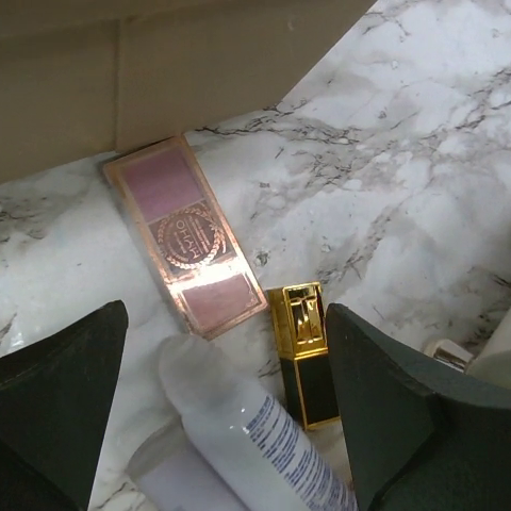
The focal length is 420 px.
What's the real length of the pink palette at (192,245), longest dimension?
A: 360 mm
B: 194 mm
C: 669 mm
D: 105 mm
D
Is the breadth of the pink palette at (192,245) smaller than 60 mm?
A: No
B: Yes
B
